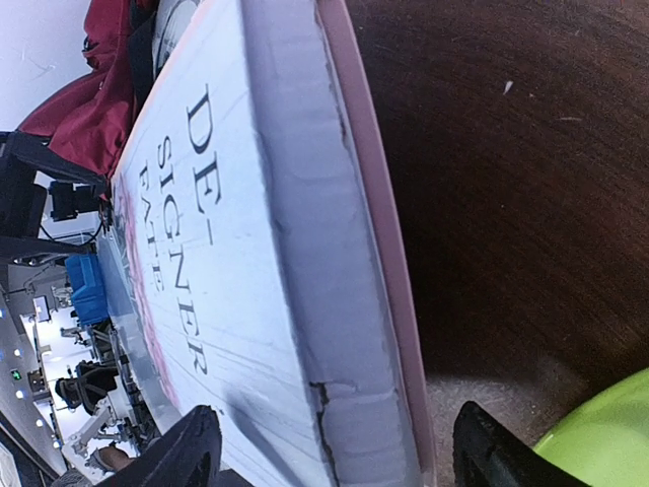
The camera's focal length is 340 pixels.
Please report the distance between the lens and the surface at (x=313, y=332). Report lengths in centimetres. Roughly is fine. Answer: 6 centimetres
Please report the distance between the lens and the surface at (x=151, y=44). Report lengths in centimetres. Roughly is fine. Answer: 27 centimetres
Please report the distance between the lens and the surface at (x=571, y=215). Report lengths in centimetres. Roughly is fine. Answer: 9 centimetres
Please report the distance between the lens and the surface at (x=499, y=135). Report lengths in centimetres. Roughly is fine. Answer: 10 centimetres
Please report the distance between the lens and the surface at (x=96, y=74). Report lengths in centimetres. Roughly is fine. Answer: 40 centimetres
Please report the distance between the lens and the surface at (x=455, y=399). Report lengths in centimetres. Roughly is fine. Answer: 13 centimetres
